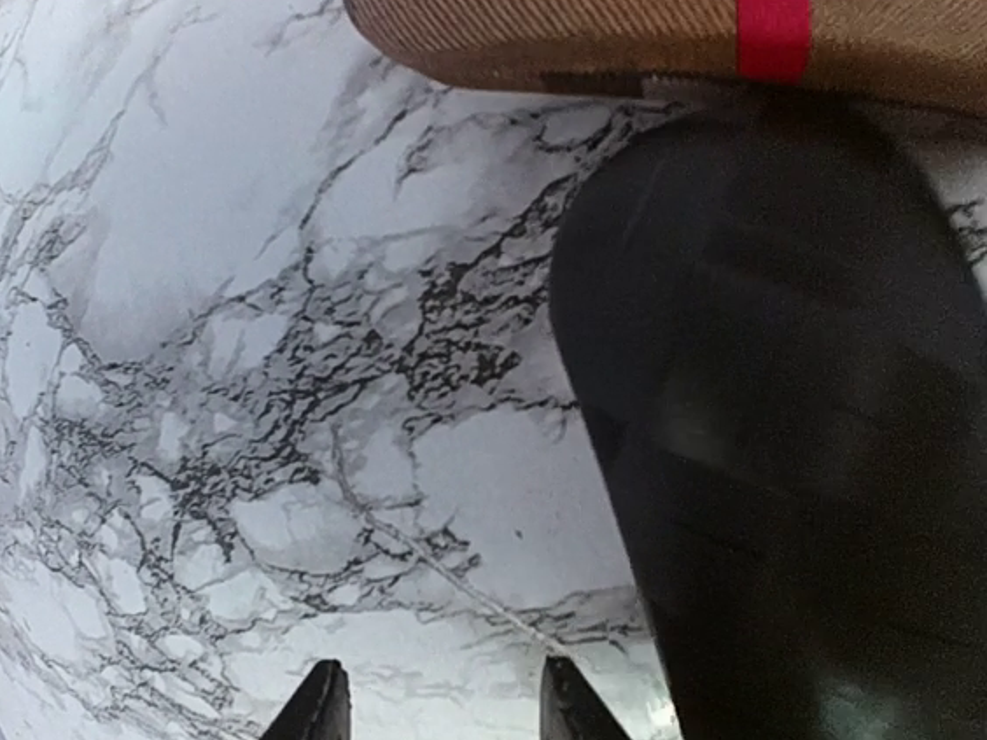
Q: left/right distance from the fingertips to the brown case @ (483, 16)
(in centimetres) Leave out the unit. Count right as positive.
A: 0.5
Q: Give the along-axis distance from the fingertip plane to the brown case. (in centimetres) Leave out the unit.
A: 2.6
